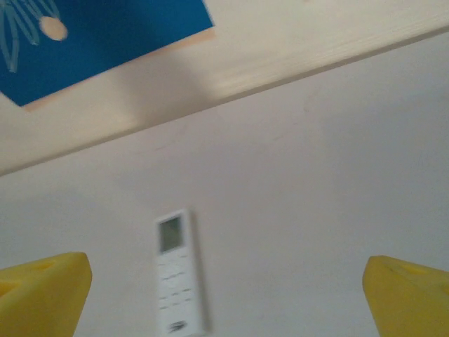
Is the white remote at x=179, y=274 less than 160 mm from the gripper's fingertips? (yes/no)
no

